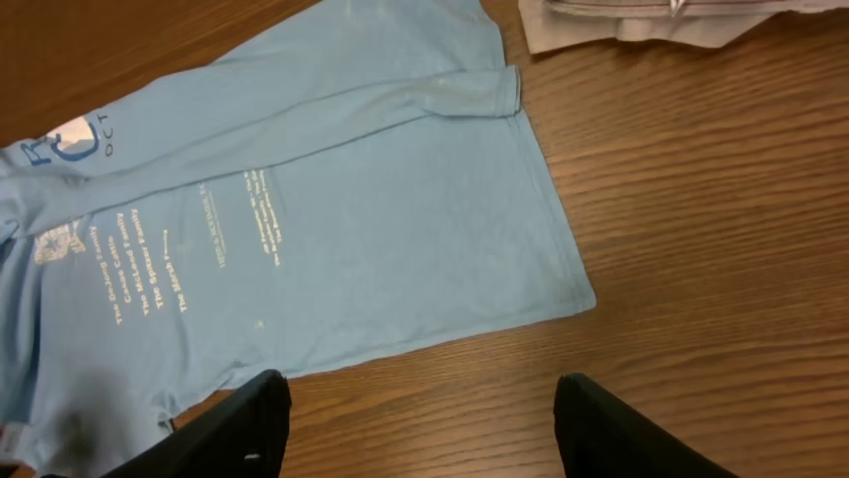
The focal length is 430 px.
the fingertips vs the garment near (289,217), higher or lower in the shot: lower
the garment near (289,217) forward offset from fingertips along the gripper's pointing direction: 12.0 inches
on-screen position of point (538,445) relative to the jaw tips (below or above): below
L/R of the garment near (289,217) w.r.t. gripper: left
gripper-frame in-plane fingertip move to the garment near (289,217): 5.0 inches left; 3.2 inches down
